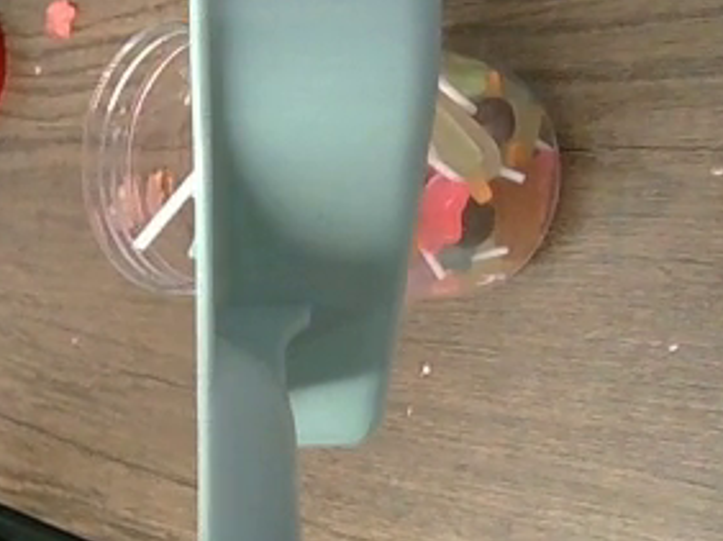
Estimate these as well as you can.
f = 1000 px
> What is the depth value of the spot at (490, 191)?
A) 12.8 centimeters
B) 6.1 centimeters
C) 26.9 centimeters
C) 26.9 centimeters
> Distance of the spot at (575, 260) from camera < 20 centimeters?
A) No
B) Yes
A) No
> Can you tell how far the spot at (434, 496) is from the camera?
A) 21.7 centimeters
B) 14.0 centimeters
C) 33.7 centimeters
C) 33.7 centimeters
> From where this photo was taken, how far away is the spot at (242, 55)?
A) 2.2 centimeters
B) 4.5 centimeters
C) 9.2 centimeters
C) 9.2 centimeters
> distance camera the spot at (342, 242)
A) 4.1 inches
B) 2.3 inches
A) 4.1 inches
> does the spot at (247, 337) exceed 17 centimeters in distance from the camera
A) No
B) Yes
A) No
